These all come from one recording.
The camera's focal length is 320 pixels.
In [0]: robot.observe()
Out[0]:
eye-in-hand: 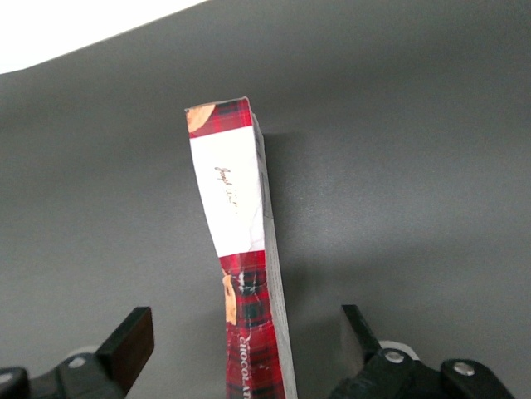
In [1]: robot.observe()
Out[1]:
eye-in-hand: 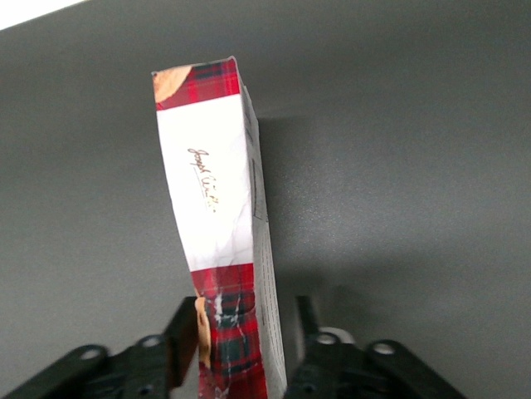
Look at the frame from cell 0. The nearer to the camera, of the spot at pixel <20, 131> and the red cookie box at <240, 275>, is the red cookie box at <240, 275>.
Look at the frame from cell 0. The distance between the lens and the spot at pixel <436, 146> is 25.8 centimeters.
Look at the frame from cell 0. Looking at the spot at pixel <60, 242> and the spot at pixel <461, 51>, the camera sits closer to the spot at pixel <461, 51>.
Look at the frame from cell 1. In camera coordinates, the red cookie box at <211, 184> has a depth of 14.1 centimeters.
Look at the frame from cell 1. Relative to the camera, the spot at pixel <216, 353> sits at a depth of 12.8 centimeters.
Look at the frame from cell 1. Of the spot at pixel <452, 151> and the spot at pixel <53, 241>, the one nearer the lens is the spot at pixel <452, 151>.
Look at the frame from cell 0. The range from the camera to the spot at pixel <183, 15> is 30.3 centimeters.
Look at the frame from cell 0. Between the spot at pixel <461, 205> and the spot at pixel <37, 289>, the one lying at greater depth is the spot at pixel <37, 289>.
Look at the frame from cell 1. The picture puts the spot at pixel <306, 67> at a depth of 22.9 centimeters.
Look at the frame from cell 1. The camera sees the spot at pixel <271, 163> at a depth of 22.6 centimeters.
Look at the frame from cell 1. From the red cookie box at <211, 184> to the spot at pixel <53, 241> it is 17.9 centimeters.
